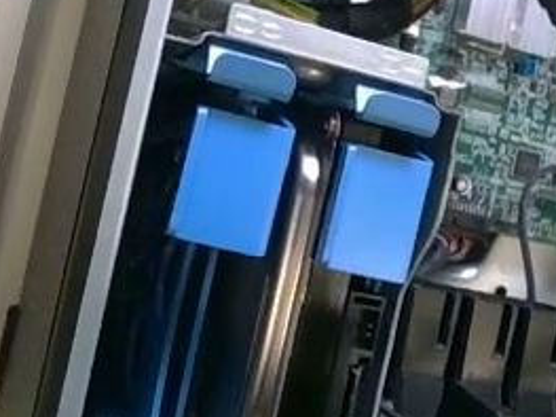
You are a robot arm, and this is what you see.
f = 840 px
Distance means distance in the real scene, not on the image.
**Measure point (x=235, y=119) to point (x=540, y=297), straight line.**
9.7 in

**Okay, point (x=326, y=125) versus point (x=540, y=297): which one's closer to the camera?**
Point (x=326, y=125)

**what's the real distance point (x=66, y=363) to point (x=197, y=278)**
1.9 in

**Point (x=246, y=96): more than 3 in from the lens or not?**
Yep

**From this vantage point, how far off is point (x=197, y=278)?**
7.4 in

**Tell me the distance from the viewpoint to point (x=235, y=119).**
6.4 in

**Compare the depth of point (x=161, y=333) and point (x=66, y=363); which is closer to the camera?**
Point (x=66, y=363)

